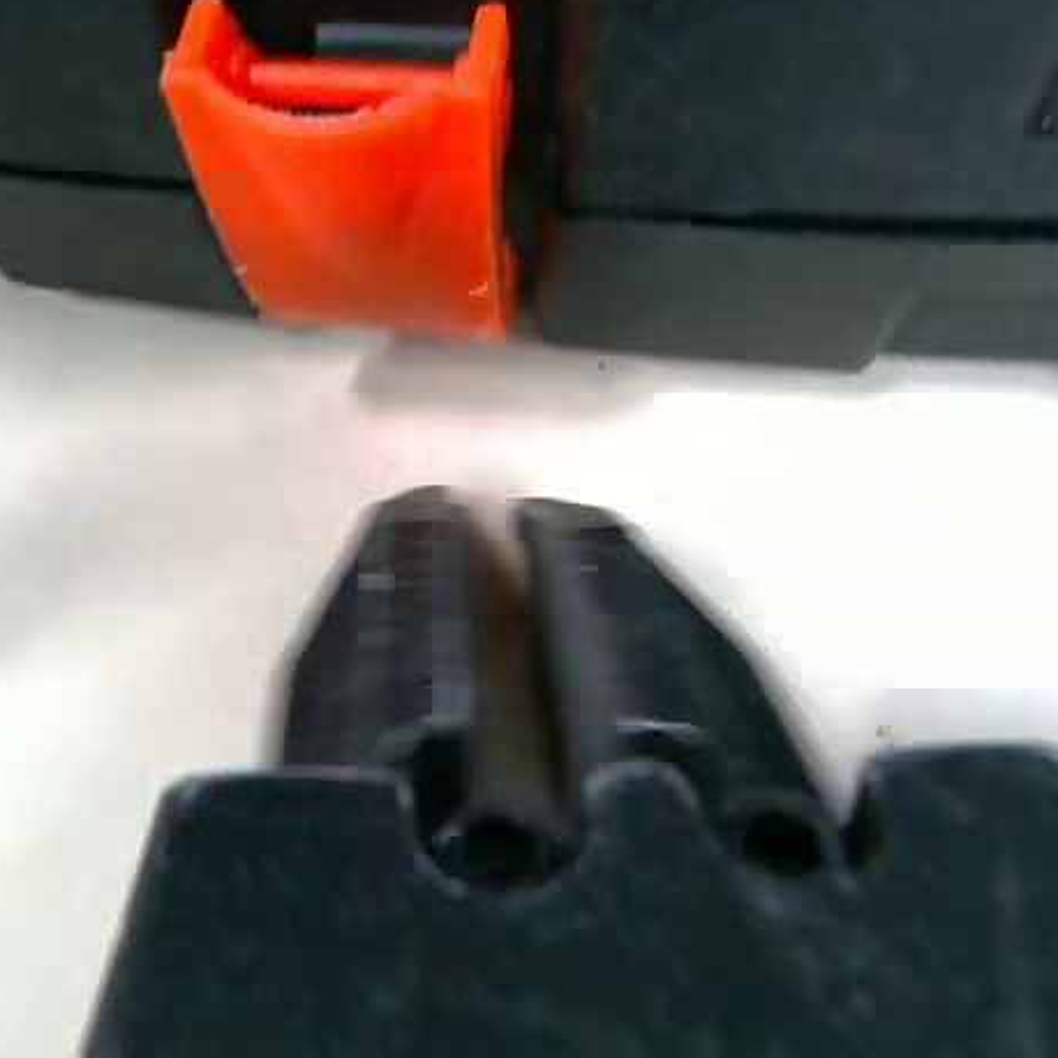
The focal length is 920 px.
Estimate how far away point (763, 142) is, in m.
0.081
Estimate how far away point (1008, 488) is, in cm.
10.6
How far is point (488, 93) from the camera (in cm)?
7.5
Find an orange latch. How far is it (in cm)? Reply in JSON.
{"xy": [347, 162], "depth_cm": 7.8}
